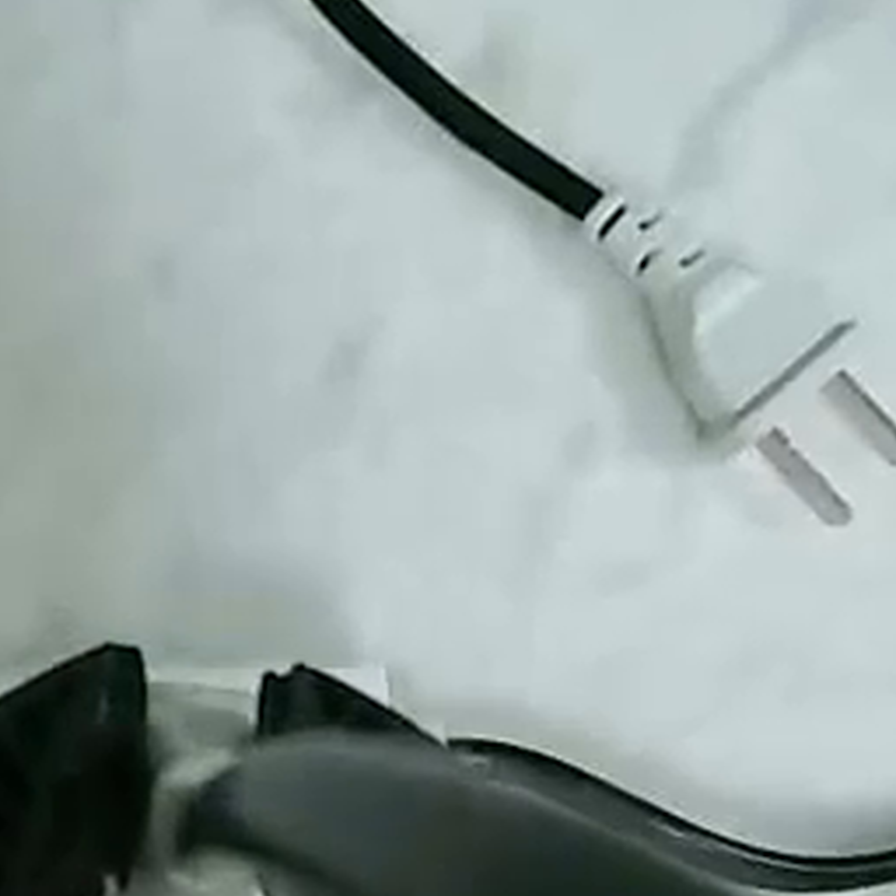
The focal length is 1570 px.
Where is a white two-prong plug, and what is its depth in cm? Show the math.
Pixel: (757, 351)
Edge pixels: (675, 390), (824, 305)
Size in pixels = √((824 − 675)² + (390 − 305)²) = 172 px
Real size ≈ 2.2 cm
Distance from the camera = focal length × real size / size in pixels = 1570 × 2.2 / 172 = 20.1 cm
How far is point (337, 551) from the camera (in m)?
0.205
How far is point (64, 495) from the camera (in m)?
0.203
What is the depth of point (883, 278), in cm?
21.9
